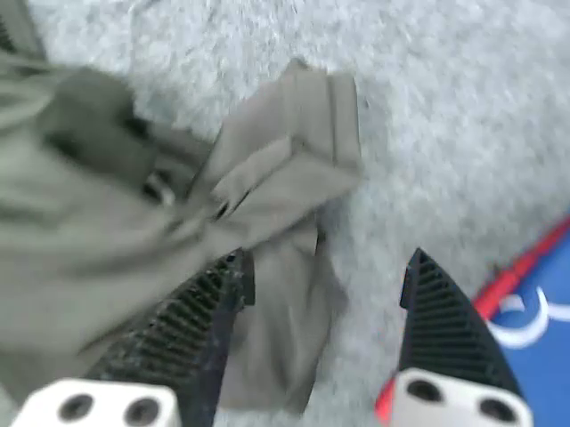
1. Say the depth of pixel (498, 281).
18.0 cm.
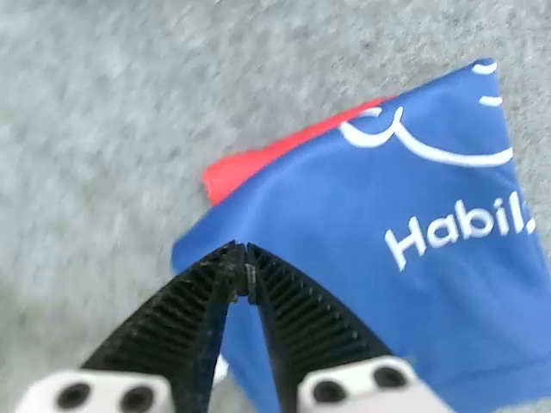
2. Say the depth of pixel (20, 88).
17.8 cm.
